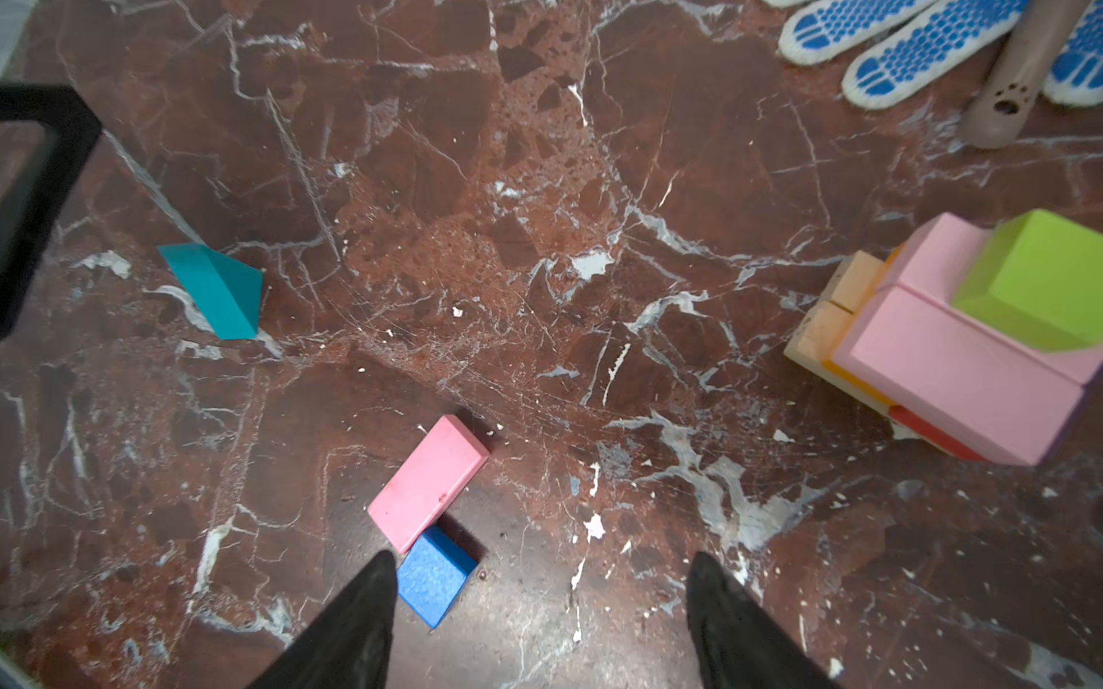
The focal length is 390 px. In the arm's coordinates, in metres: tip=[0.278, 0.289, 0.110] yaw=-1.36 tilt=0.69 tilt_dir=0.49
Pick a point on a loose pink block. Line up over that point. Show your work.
Loose pink block: at (428, 483)
Spot straight below the gripper: (578, 496)
Offset right in the picture ≈ -0.072 m
Offset up in the picture ≈ 0.006 m
Picture right, in the arm's axes = (cos(yaw), sin(yaw)) = (cos(-1.36), sin(-1.36)) = (0.209, -0.978)
Picture up, in the arm's axes = (-sin(yaw), cos(yaw)) = (0.978, 0.209)
Move = offset right × picture right + offset up × picture up = -0.072 × (0.209, -0.978) + 0.006 × (0.978, 0.209) = (-0.009, 0.072) m
Goal = tip + move = (0.278, 0.289) + (-0.009, 0.072) = (0.269, 0.361) m
Distance to move = √((-0.009)² + 0.072²) = 0.073 m
Lined up before the move (within 0.02 m)? 0.073 ≥ 0.02, so no
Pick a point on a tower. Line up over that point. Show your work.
Tower: at (955, 352)
Spot straight below the gripper: (578, 496)
Offset right in the picture ≈ 0.133 m
Offset up in the picture ≈ 0.054 m
Picture right, in the arm's axes = (cos(yaw), sin(yaw)) = (cos(-1.36), sin(-1.36)) = (0.209, -0.978)
Picture up, in the arm's axes = (-sin(yaw), cos(yaw)) = (0.978, 0.209)
Move = offset right × picture right + offset up × picture up = 0.133 × (0.209, -0.978) + 0.054 × (0.978, 0.209) = (0.081, -0.119) m
Goal = tip + move = (0.278, 0.289) + (0.081, -0.119) = (0.359, 0.170) m
Distance to move = √(0.081² + (-0.119)²) = 0.144 m
Lined up before the move (within 0.02 m)? 0.144 ≥ 0.02, so no
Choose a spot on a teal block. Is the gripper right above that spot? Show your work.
Teal block: at (214, 290)
Spot straight below the gripper: (578, 496)
Offset right in the picture ≈ -0.207 m
Offset up in the picture ≈ 0.106 m
Picture right, in the arm's axes = (cos(yaw), sin(yaw)) = (cos(-1.36), sin(-1.36)) = (0.209, -0.978)
Picture up, in the arm's axes = (-sin(yaw), cos(yaw)) = (0.978, 0.209)
Move = offset right × picture right + offset up × picture up = -0.207 × (0.209, -0.978) + 0.106 × (0.978, 0.209) = (0.060, 0.225) m
Goal = tip + move = (0.278, 0.289) + (0.060, 0.225) = (0.338, 0.514) m
Distance to move = √(0.060² + 0.225²) = 0.233 m
Lined up (within 0.02 m)? 0.233 ≥ 0.02, so no
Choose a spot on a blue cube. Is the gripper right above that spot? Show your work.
Blue cube: at (435, 576)
Spot straight below the gripper: (578, 496)
Offset right in the picture ≈ -0.066 m
Offset up in the picture ≈ -0.033 m
Picture right, in the arm's axes = (cos(yaw), sin(yaw)) = (cos(-1.36), sin(-1.36)) = (0.209, -0.978)
Picture up, in the arm's axes = (-sin(yaw), cos(yaw)) = (0.978, 0.209)
Move = offset right × picture right + offset up × picture up = -0.066 × (0.209, -0.978) + (-0.033) × (0.978, 0.209) = (-0.046, 0.058) m
Goal = tip + move = (0.278, 0.289) + (-0.046, 0.058) = (0.232, 0.347) m
Distance to move = √((-0.046)² + 0.058²) = 0.074 m
Lined up (within 0.02 m)? 0.074 ≥ 0.02, so no
